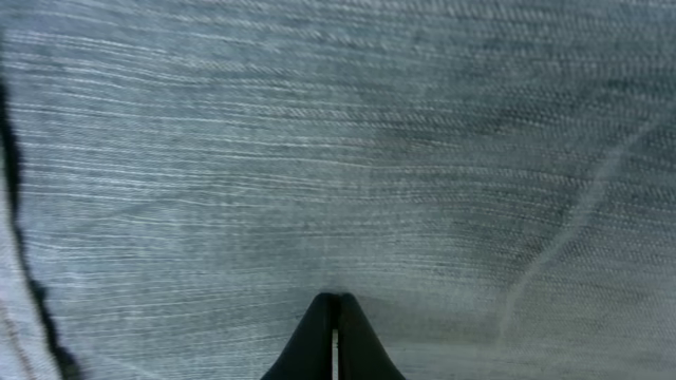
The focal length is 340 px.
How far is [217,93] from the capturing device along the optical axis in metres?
0.082

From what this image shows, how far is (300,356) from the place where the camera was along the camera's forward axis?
0.203ft

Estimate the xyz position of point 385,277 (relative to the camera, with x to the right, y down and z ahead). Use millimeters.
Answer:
(13, 25, 101)

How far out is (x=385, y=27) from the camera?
7.8 cm

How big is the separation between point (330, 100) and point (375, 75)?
0.012 m

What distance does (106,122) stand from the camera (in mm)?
84

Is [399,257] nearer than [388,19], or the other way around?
[388,19]

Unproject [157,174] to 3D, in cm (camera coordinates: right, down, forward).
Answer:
(-4.7, -0.4, 8.9)

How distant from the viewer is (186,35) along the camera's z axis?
7.8 centimetres

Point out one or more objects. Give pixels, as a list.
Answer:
- denim [338,137]

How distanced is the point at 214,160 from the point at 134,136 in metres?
0.021

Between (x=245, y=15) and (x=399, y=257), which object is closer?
(x=245, y=15)

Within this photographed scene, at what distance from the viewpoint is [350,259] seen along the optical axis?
0.098m

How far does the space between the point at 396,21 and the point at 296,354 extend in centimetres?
7.3

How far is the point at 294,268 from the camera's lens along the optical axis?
99 mm

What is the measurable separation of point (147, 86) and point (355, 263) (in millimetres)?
71

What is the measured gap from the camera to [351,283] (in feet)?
0.331
